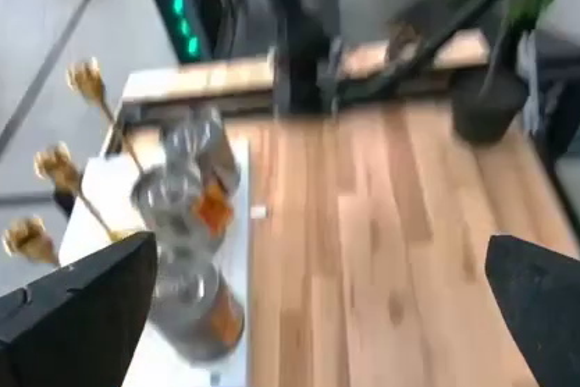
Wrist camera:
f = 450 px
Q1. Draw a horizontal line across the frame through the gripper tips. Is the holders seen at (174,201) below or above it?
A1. Above

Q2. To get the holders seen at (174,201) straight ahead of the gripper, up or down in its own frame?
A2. Down

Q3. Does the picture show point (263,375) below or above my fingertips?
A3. Below

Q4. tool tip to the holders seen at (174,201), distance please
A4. Around 14.1 inches

